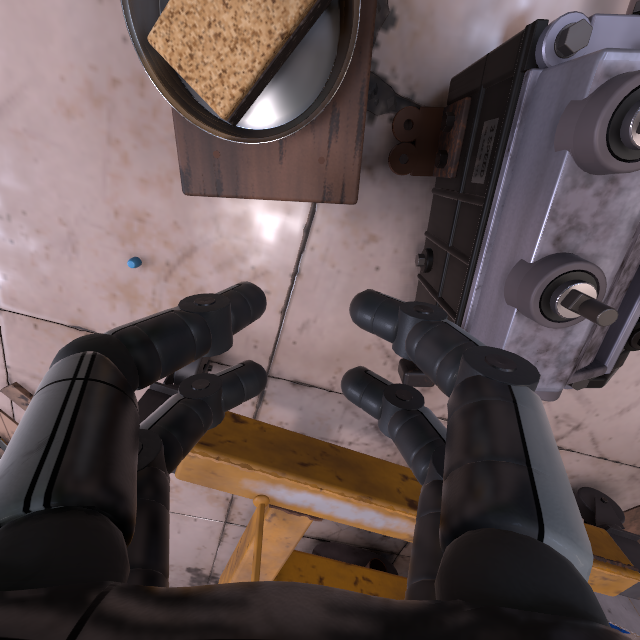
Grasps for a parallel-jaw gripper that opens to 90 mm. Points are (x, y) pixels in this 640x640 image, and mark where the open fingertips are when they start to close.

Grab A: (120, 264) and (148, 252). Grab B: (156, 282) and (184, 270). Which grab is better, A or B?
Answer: A

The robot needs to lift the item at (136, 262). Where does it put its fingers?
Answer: [[127, 267], [145, 255]]

